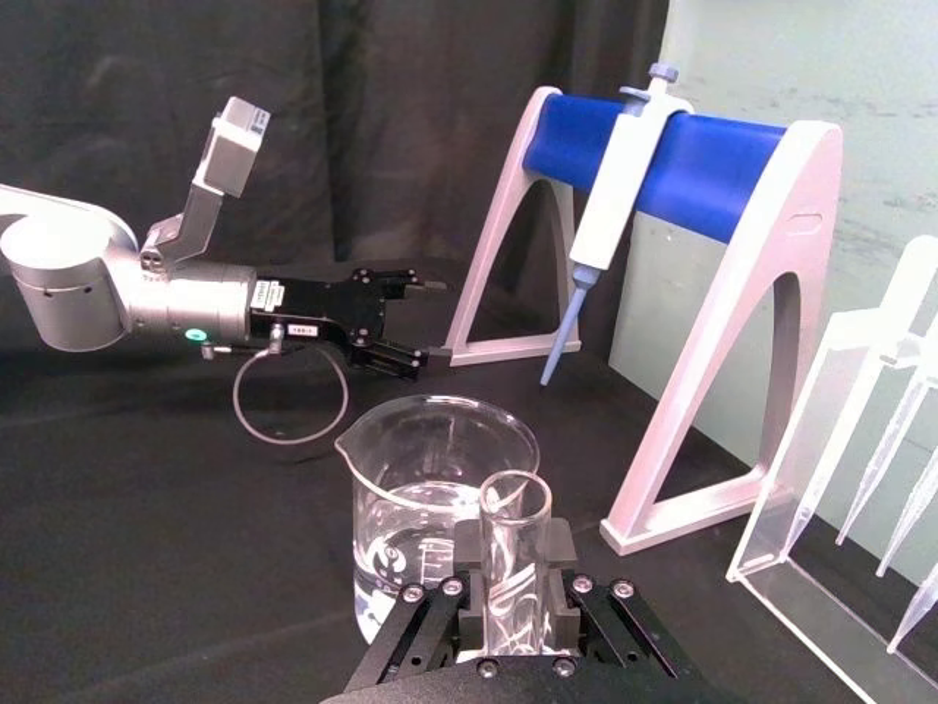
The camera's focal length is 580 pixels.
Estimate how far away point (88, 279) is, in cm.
37.3
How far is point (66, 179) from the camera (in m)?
0.686
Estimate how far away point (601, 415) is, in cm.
54.8
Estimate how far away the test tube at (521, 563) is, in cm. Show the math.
True size ≈ 1.6 cm
Endpoints: (482, 563), (547, 563)
Apparent size = 547 - 482 = 65 px
Depth = focal length × true size / apparent size = 580 × 1.6 / 65 = 14.3 cm
